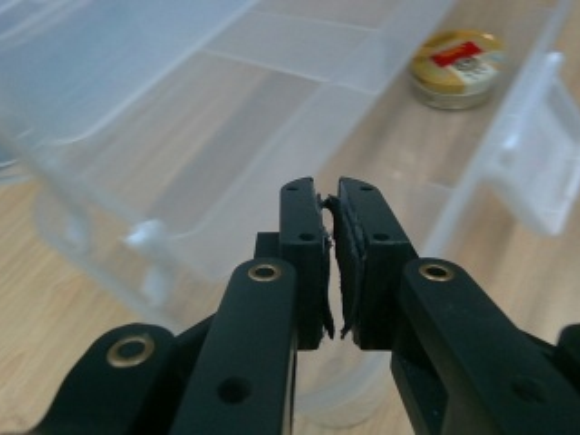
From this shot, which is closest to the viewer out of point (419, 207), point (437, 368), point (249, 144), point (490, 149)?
point (437, 368)

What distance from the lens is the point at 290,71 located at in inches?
14.89

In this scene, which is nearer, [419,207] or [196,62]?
[419,207]

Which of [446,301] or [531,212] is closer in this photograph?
[446,301]

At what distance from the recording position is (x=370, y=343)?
0.089 metres

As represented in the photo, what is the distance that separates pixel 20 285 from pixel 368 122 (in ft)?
0.989

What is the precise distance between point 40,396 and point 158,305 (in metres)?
0.089

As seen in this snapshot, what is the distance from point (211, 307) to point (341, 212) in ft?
0.580

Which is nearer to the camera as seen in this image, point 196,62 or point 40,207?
point 40,207

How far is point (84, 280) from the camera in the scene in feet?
0.968

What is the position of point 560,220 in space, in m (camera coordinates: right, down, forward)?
(0.126, 0.001, 0.179)

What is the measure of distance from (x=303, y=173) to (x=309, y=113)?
6.6 centimetres

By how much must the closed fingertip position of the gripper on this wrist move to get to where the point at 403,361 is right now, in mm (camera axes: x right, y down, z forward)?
(11, 27, -32)

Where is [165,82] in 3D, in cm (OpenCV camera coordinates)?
(-13.1, -14.2, 41.7)

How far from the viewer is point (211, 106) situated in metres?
0.376

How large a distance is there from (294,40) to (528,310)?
1.085 ft

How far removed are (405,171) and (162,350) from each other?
24.7cm

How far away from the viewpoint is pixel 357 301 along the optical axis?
87 mm

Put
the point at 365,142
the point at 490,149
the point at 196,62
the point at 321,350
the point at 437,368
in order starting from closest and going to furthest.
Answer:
the point at 437,368
the point at 490,149
the point at 321,350
the point at 365,142
the point at 196,62

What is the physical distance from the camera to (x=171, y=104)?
0.392 metres

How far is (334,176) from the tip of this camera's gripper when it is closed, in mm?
184

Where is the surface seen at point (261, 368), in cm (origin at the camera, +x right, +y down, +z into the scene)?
(-0.4, 2.1, 5.5)

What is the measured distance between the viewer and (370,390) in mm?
205

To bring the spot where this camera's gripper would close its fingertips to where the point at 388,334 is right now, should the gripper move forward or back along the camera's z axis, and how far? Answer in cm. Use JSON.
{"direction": "back", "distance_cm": 2.4}

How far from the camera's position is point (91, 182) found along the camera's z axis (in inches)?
13.97

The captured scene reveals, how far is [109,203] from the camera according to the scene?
335mm

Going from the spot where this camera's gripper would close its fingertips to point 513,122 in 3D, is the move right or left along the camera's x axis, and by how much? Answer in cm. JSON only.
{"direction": "right", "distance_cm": 7.9}
